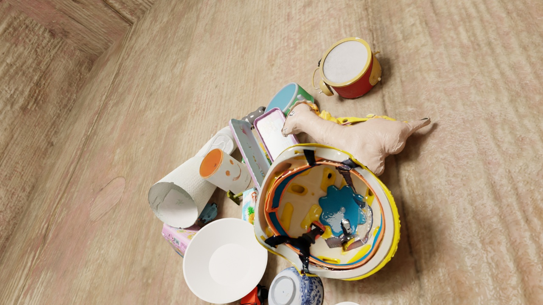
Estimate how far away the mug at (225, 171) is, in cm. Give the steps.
Endpoints: (203, 159), (249, 184)
Actual size: about 13.3 cm
Size in the image = sqrt((249 - 203)^2 + (184 - 159)^2) = 52 px
Focal length: about 390 px
Distance from the camera = focal length * actual size / size in the image = 390 * 13.3 / 52 = 99.8 cm
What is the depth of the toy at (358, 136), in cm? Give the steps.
Endpoints: (282, 132), (430, 119)
Actual size: about 29.0 cm
Size in the image = sqrt((430 - 282)^2 + (132 - 119)^2) = 149 px
Distance from the camera = focal length * actual size / size in the image = 390 * 29.0 / 149 = 75.9 cm
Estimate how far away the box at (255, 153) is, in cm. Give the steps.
Endpoints: (230, 119), (261, 187)
Actual size: about 15.8 cm
Size in the image = sqrt((261 - 230)^2 + (187 - 119)^2) = 75 px
Distance from the camera = focal length * actual size / size in the image = 390 * 15.8 / 75 = 82.2 cm
